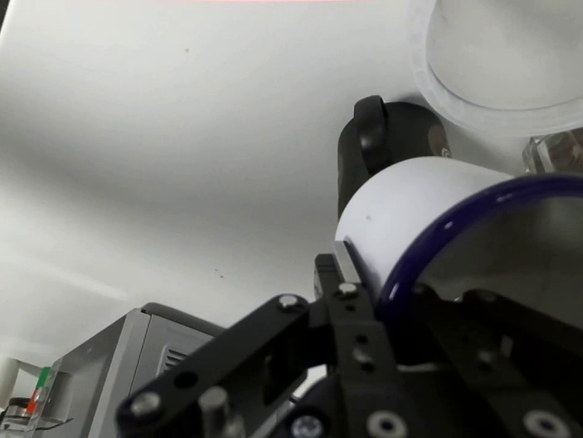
please estimate depth for the spot at pixel (339,61)
Tell me briefly. Maybe 31.2cm.
camera to the spot at pixel (432,202) distance pls
Tell me briefly. About 13.2cm from the camera.
Please compute the straight-line distance between the spot at pixel (339,61) and the white mug near (412,198). Tell me briefly. 19.8cm or so.
What distance separates the spot at pixel (5,51) from the spot at pixel (262,339)? Tell me briefly. Estimated: 33.3cm.
I need the actual distance from the spot at pixel (526,182) to the spot at pixel (519,101), not the on-screen one. Tell me briefly. About 24.8cm.
From the camera's viewpoint, is the spot at pixel (274,412) closer in than the white mug near (412,198)? yes
